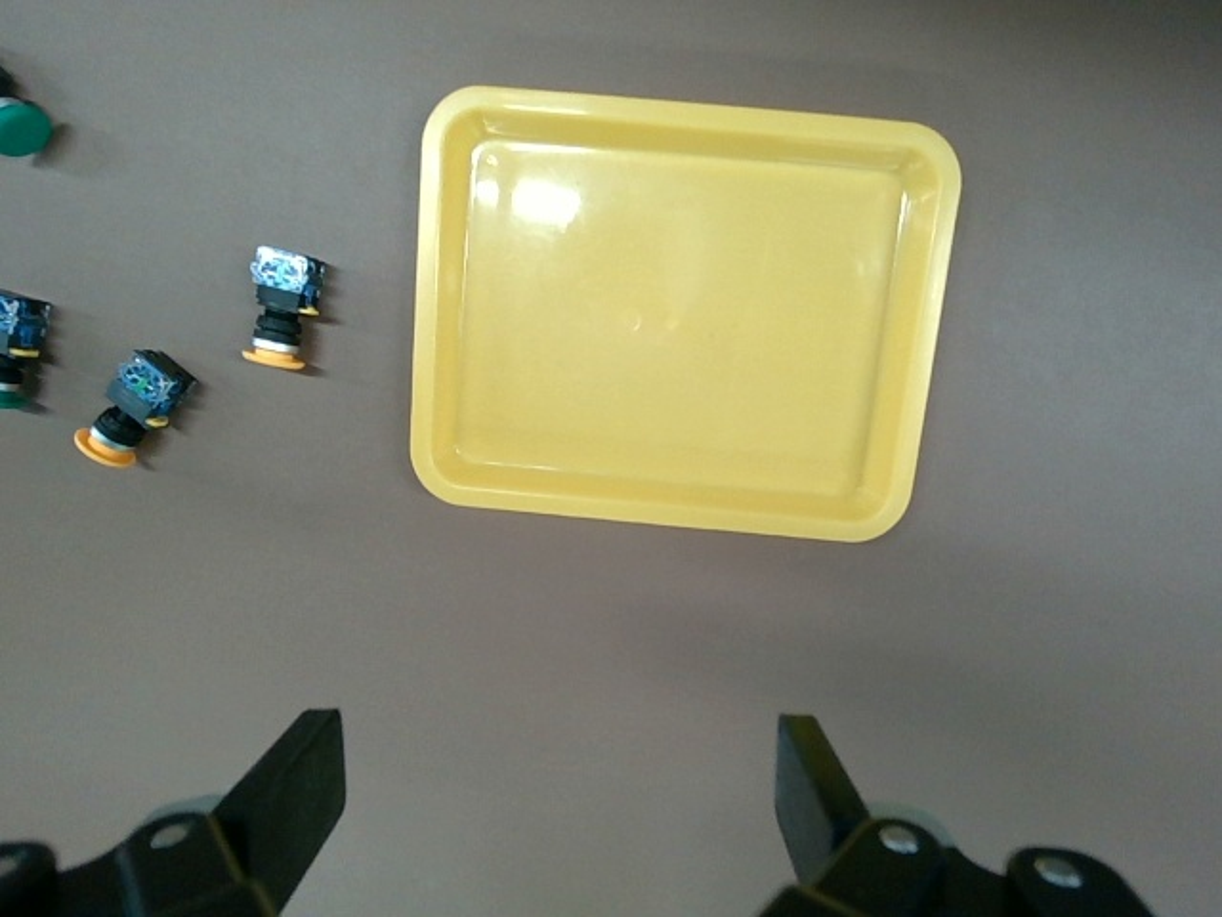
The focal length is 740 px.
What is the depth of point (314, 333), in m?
0.512
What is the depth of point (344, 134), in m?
0.486
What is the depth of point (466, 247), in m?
0.495
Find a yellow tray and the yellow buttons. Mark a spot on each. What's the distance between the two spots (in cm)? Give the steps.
Yellow tray: at (436, 306), depth ≈ 47.5 cm
Yellow buttons: at (136, 407), depth ≈ 49.5 cm
Difference across the image ≈ 21.8 cm
Depth difference = 49.5 - 47.5 = 2.0 cm
Total distance = sqrt(difference across the image^2 + depth difference^2) = sqrt(21.8^2 + 2.0^2) = 21.9 cm
